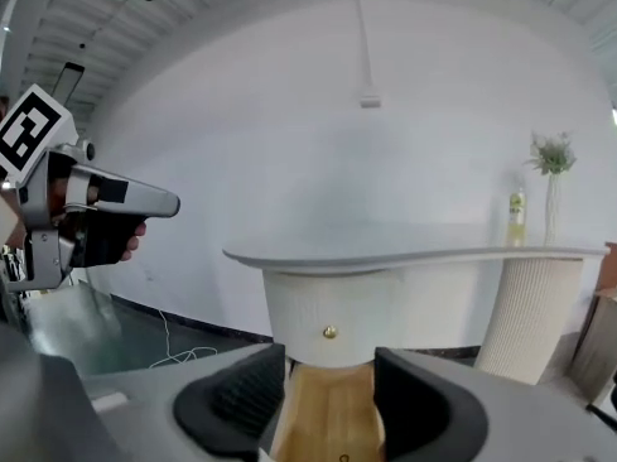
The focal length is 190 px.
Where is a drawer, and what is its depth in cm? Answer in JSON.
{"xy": [329, 322], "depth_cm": 36.3}
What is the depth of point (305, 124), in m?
0.79
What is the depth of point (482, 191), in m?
0.72
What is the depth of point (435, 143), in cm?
71.5
